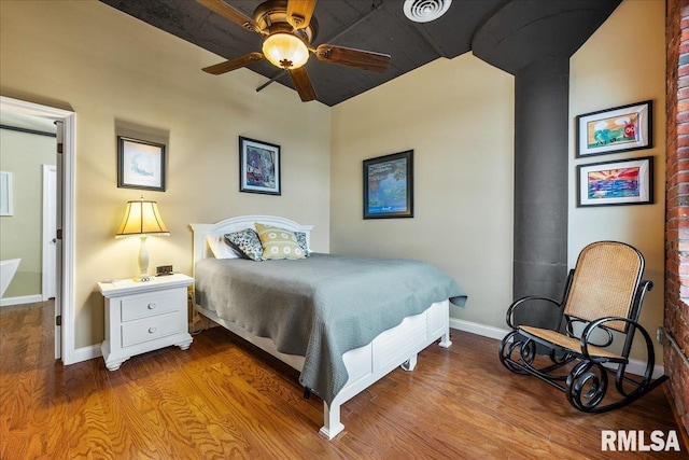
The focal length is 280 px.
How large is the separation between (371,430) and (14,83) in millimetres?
3507

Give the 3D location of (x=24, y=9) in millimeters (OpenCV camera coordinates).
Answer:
(-2443, -1683, 2156)

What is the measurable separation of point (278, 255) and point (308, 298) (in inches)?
57.8

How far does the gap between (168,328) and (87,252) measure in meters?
0.95

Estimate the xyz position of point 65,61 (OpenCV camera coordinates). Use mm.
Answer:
(-2303, -1384, 2330)

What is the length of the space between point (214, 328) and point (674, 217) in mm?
3915

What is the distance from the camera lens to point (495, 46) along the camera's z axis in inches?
92.7

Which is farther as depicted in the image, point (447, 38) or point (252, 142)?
point (252, 142)

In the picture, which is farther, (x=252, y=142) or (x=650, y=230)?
(x=252, y=142)

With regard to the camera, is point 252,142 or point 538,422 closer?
point 538,422

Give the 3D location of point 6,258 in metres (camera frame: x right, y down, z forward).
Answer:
(-4.65, 0.39, 3.89)

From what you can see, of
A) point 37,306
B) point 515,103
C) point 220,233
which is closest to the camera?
point 515,103

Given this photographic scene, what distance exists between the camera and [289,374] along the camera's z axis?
217cm

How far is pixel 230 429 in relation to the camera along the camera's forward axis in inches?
62.2

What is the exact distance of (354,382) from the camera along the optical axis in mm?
1688

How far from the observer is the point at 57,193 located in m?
2.36

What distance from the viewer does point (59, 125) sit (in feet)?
7.72

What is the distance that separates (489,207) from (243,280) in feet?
7.95

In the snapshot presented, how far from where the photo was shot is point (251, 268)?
234cm

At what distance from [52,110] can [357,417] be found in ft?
10.5

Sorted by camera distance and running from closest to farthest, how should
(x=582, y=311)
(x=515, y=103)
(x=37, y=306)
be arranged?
(x=582, y=311) < (x=515, y=103) < (x=37, y=306)

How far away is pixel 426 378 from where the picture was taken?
211cm

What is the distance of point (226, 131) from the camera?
332 centimetres
